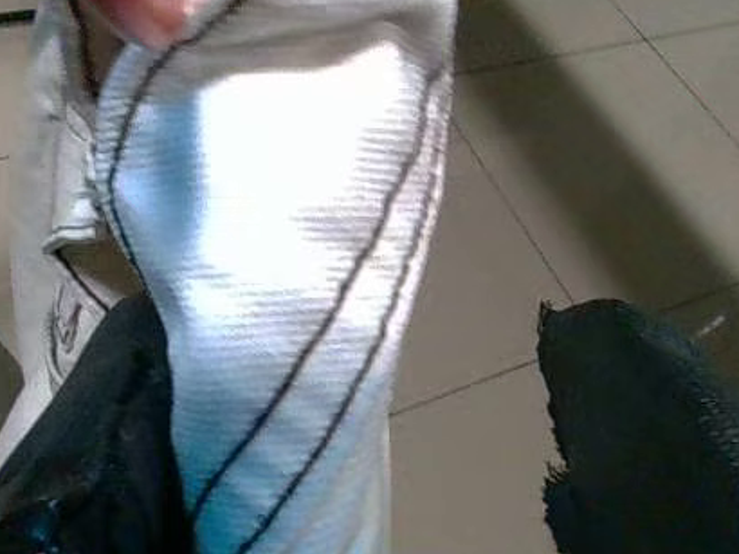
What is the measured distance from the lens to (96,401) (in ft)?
0.20

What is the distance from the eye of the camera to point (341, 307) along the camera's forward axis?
0.228ft

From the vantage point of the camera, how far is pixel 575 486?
0.279ft

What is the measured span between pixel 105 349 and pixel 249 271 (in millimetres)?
17

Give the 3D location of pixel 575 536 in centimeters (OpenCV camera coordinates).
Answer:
(2.4, 3.0, 8.6)

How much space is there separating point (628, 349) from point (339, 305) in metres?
0.04

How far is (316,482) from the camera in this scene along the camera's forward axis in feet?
0.23

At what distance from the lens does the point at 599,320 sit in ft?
0.29

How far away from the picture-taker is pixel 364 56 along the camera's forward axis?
0.07 meters

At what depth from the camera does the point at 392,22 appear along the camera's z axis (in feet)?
0.24

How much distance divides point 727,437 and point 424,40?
0.05 m

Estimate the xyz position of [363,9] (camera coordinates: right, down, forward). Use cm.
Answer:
(-0.1, -2.6, 6.9)

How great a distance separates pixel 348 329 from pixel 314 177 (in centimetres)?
1.5

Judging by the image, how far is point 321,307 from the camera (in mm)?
69

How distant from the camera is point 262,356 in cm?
6.7

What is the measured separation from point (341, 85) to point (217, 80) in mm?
12

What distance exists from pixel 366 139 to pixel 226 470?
35 millimetres

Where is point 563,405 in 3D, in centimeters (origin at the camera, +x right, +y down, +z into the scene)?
(2.3, 1.5, 8.6)
